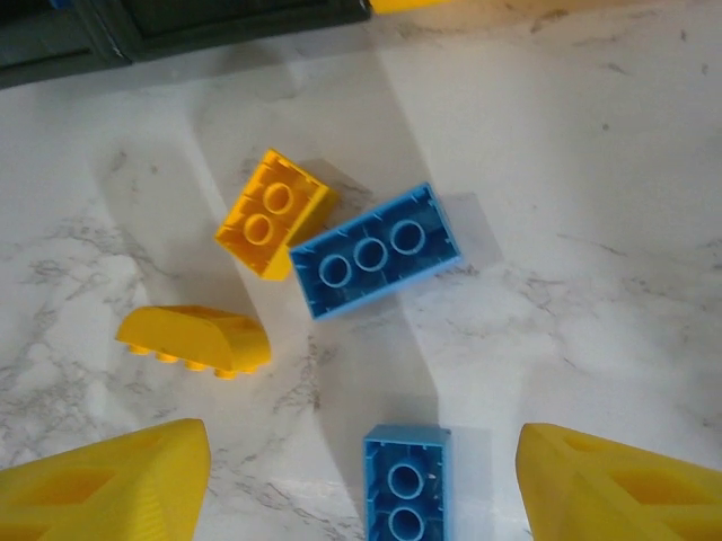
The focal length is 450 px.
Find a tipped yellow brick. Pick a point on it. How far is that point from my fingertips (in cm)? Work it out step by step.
Where the fingertips would meet: at (363, 445), depth ≈ 9.3 cm
Tipped yellow brick: at (194, 339), depth ≈ 18.6 cm
Ahead = object depth - fingertip depth = 18.6 - 9.3 = 9.3 cm
Right of the fingertips ≈ -7.0 cm
Down from the fingertips ≈ -0.8 cm
Total distance = √(ahead² + right² + down²) = √(9.3² + (-7.0)² + (-0.8)²) = 11.7 cm
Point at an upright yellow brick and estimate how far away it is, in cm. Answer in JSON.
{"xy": [273, 213], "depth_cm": 19.0}
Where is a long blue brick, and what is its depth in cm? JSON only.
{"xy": [375, 251], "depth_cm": 17.6}
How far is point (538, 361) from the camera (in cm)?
17.3
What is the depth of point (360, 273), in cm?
17.8
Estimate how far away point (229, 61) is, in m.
0.226
